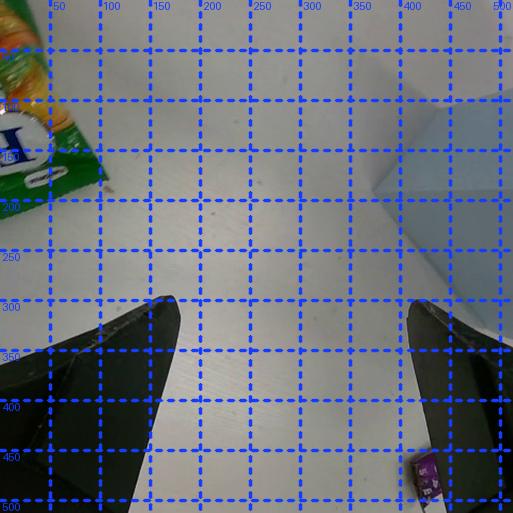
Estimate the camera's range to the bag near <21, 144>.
Around 231 millimeters.
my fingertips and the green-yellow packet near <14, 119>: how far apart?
Around 196 millimeters.
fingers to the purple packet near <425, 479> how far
Around 357 millimeters.
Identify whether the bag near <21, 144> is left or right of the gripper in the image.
Left.
